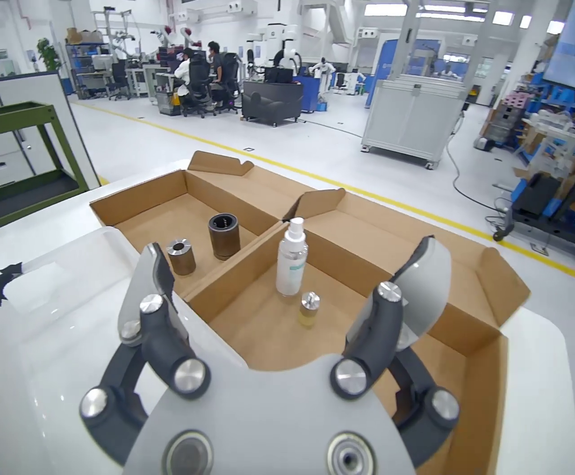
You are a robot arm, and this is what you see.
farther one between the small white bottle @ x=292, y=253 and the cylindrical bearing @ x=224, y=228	The cylindrical bearing.
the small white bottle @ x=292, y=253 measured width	1.6 in.
